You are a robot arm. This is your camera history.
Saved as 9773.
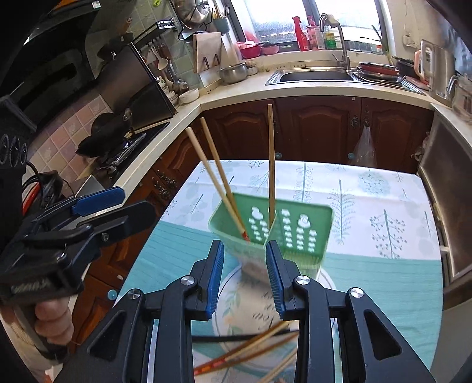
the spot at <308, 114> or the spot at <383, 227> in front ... the spot at <383, 227>
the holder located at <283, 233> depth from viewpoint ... 24.1 centimeters
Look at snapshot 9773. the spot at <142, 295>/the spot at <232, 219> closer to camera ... the spot at <142, 295>
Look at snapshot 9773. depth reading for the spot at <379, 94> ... 46.9 centimeters
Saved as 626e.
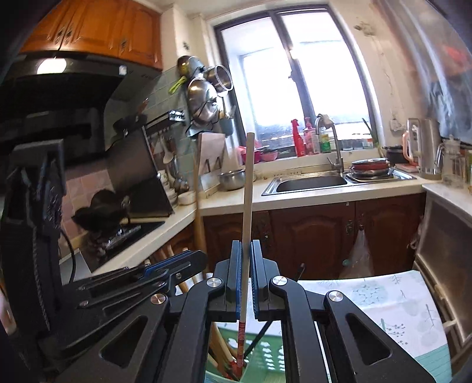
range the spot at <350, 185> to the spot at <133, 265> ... 94.7 centimeters
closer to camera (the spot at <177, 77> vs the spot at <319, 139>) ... the spot at <177, 77>
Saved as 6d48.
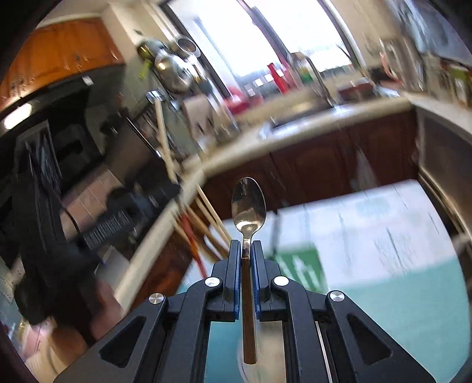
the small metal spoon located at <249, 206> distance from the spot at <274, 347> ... 27.6 centimeters
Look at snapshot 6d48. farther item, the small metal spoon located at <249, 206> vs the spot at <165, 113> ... the spot at <165, 113>
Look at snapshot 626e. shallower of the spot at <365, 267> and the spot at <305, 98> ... the spot at <365, 267>
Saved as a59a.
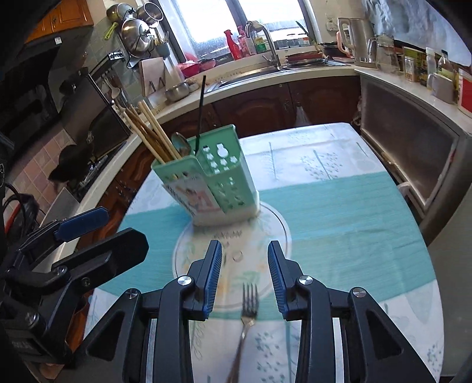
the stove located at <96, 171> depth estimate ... 63.7 centimeters
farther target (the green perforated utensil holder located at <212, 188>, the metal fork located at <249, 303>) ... the green perforated utensil holder
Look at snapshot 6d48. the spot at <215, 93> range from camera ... 121.2 centimeters
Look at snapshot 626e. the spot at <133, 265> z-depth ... 49.9 centimeters
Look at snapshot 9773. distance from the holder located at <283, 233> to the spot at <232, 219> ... 7.3 centimeters
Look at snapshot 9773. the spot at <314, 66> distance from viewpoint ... 86.9 centimeters
